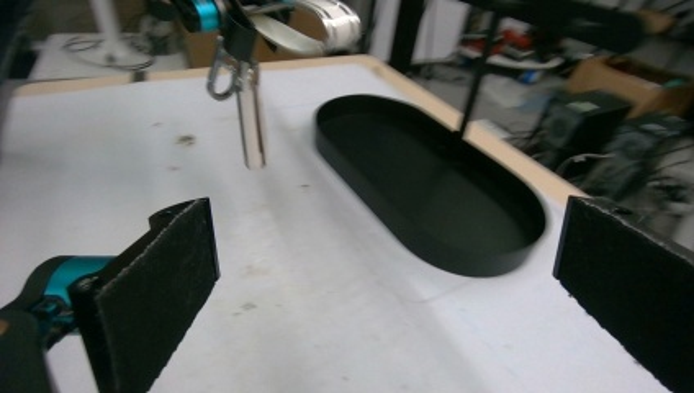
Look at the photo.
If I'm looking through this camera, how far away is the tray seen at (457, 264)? 11.5 in
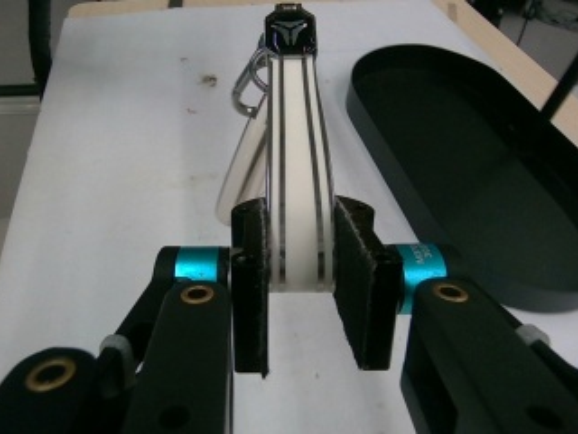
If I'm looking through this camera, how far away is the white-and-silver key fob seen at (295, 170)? 3.5 in
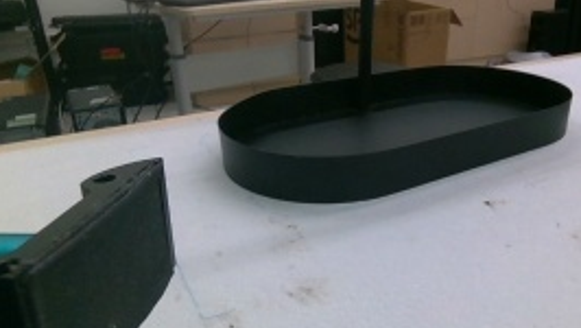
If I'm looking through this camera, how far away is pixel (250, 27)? 98.2 in
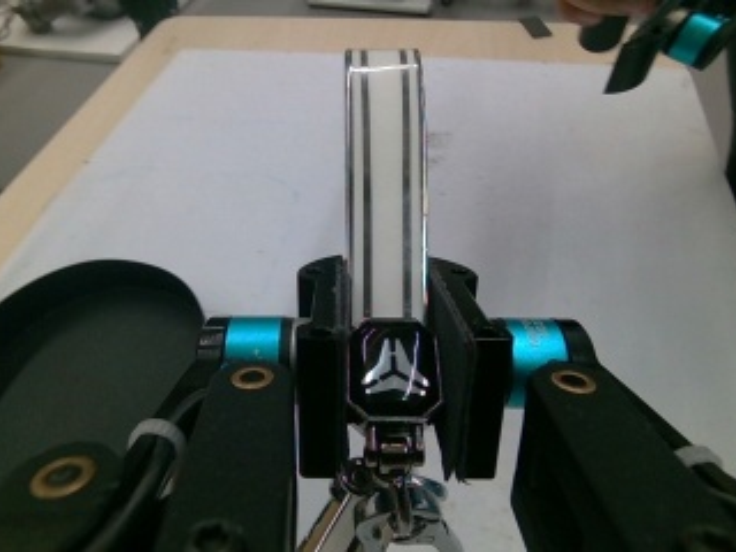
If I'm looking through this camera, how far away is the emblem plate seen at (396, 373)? 3.4 in
